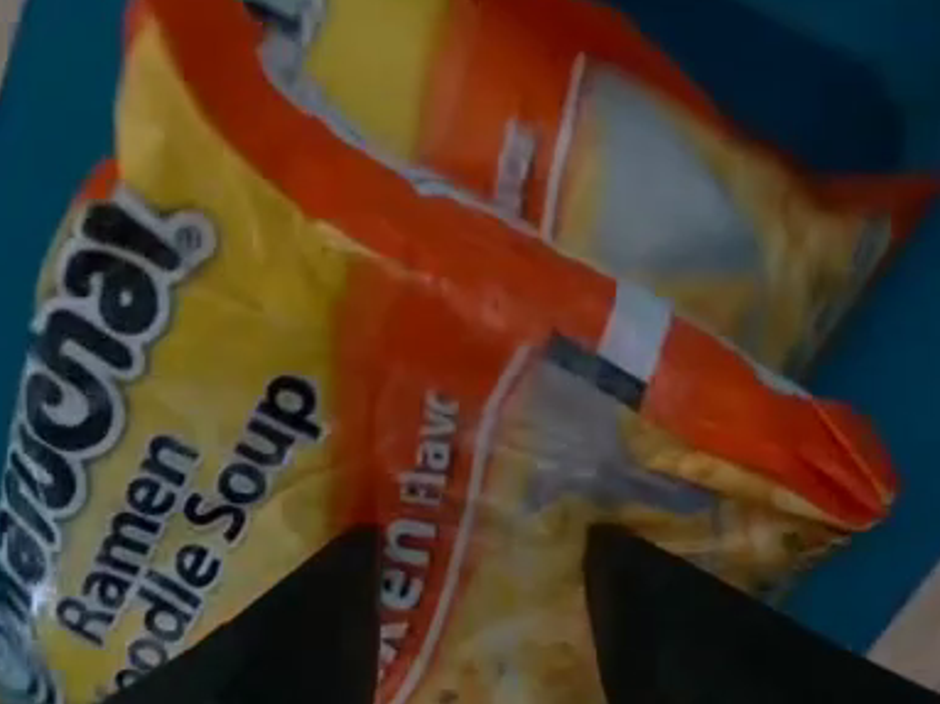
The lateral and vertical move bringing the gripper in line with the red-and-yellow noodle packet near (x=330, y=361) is two centimetres to the left and three centimetres up.
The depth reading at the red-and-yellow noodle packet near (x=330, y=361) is ten centimetres.
